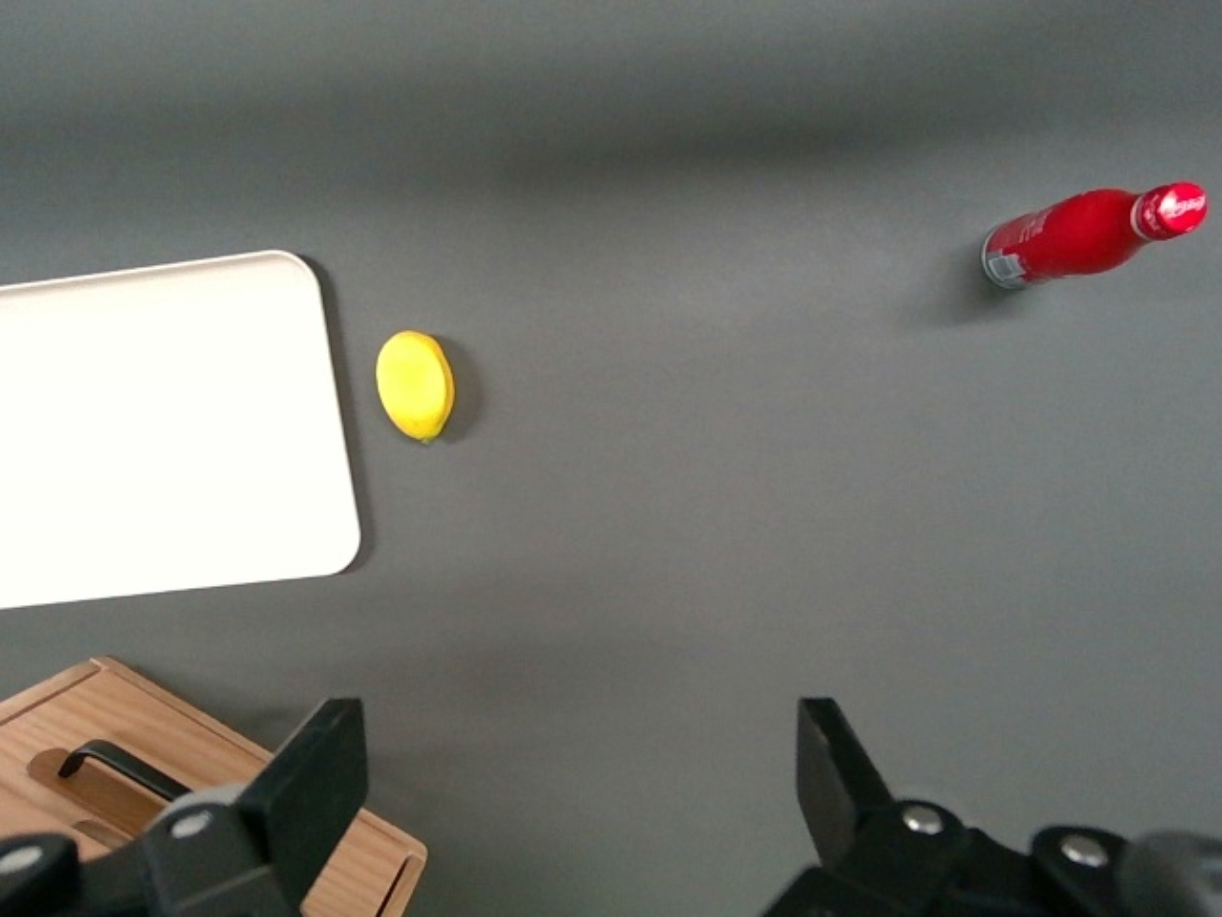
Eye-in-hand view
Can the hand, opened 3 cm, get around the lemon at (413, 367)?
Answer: no
